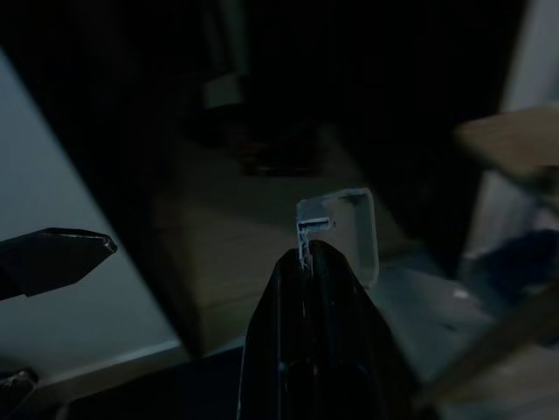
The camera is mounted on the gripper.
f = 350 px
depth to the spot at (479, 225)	37.4 in
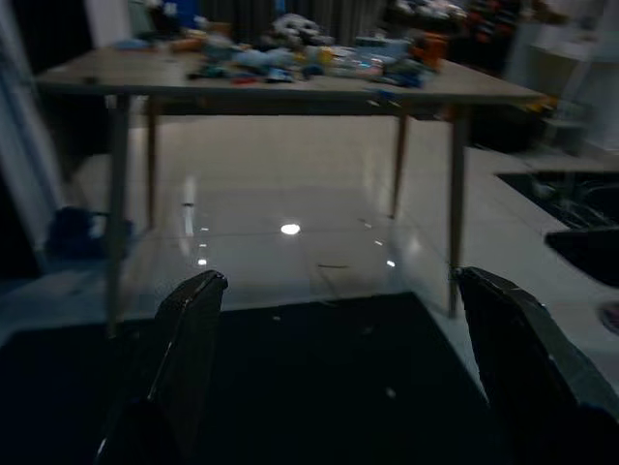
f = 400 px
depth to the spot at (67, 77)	34.3 in
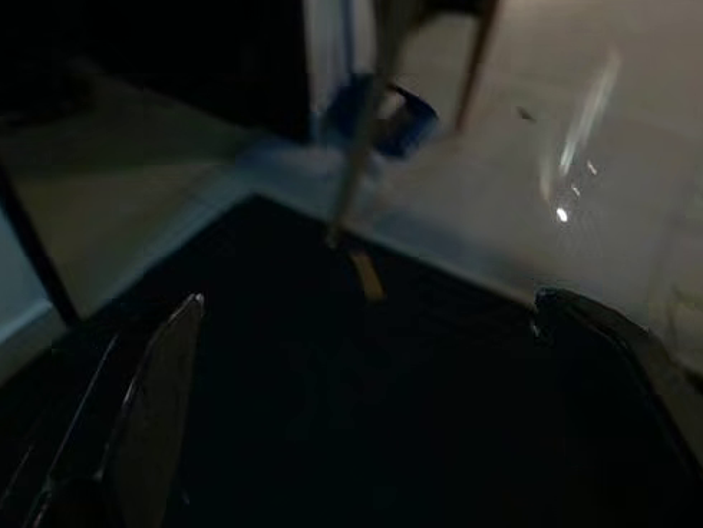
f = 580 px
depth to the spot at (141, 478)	3.0 in
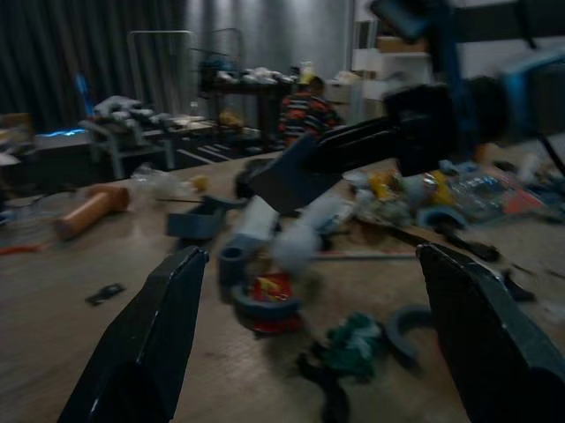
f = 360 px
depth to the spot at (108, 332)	2.8 in
